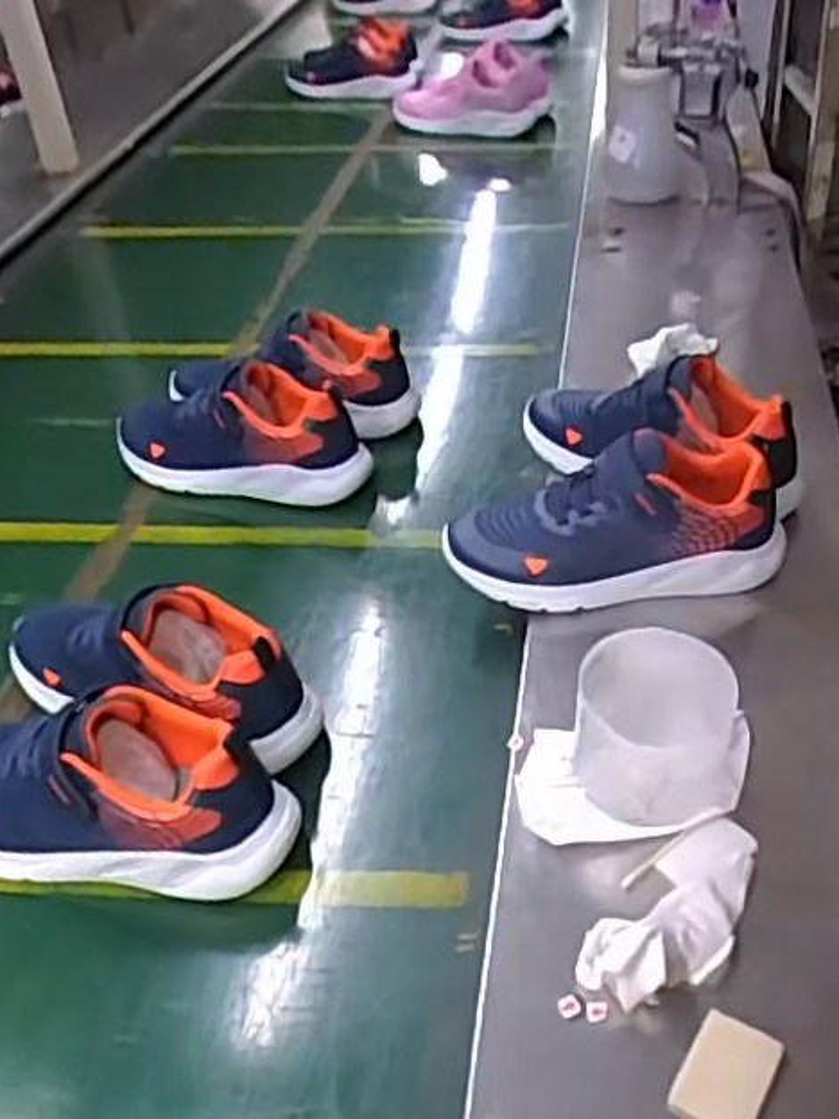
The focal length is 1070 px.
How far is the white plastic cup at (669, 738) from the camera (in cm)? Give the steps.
Edges: (658, 626), (658, 825)
Actual size across the line of sight ≈ 12.2 cm
Size in pixels = 825 - 626 = 199 px
Distance from the camera = focal length × actual size / size in pixels = 1070 × 12.2 / 199 = 65.6 cm
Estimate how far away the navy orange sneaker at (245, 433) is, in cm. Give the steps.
Edges: (117, 425), (372, 454)
Actual size across the line of sight ≈ 24.1 cm
Size in pixels = √((372 - 117)² + (454 - 425)²) = 257 px
Distance from the camera = focal length × actual size / size in pixels = 1070 × 24.1 / 257 = 100.3 cm
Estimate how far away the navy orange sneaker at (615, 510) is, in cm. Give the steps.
Edges: (442, 538), (777, 502)
Actual size across the line of sight ≈ 25.2 cm
Size in pixels = √((777 - 442)² + (538 - 502)²) = 337 px
Distance from the camera = focal length × actual size / size in pixels = 1070 × 25.2 / 337 = 80.0 cm
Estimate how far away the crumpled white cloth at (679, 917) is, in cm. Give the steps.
Edges: (745, 829), (588, 997)
Actual size across the line of sight ≈ 12.7 cm
Size in pixels = √((745 - 588)² + (997 - 829)²) = 230 px
Distance from the camera = focal length × actual size / size in pixels = 1070 × 12.7 / 230 = 59.1 cm
